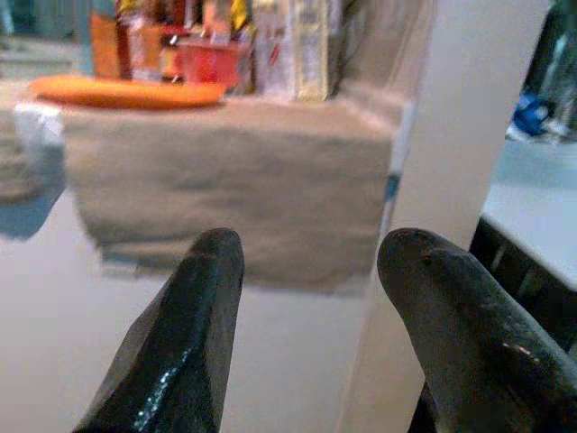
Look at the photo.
Query: please estimate depth for the surface at (x=182, y=159)
Result: 373 mm
Query: please estimate depth for the surface at (x=399, y=269)
Result: 92 mm
Query: How much distance separates the camera from the surface at (x=313, y=93)?
Result: 678 mm
Query: Please give distance of the surface at (x=399, y=269) from the surface at (x=313, y=93).
Result: 632 mm
Query: I need to know if the surface at (x=450, y=295) is closer than 30 mm to the camera.
Result: nope
Query: I want to know how far the surface at (x=311, y=56) is from the surface at (x=398, y=34).
Result: 235 mm
Query: Which is nearer in depth, the surface at (x=311, y=56) or the surface at (x=482, y=69)?
Result: the surface at (x=482, y=69)
Query: Find the depth of the surface at (x=398, y=34).
Result: 445 mm
